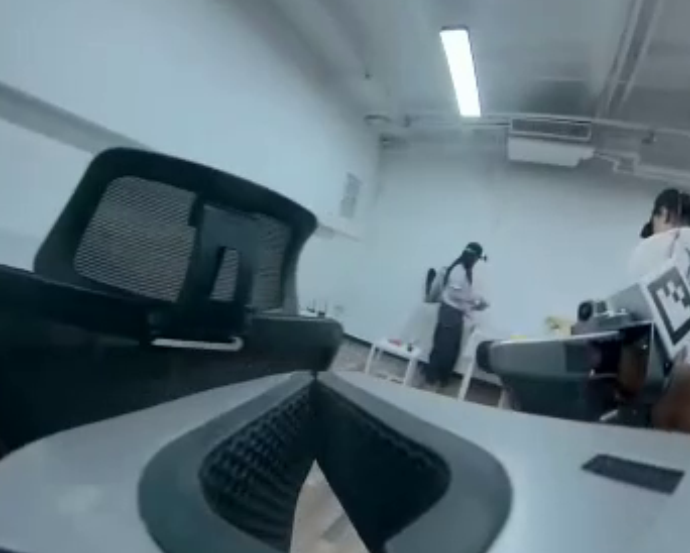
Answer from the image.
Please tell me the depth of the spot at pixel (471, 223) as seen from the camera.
3.82 m

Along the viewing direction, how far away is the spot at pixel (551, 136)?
2.79 m

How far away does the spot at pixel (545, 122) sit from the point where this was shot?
2.78 m

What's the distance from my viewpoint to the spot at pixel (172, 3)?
1.27 m

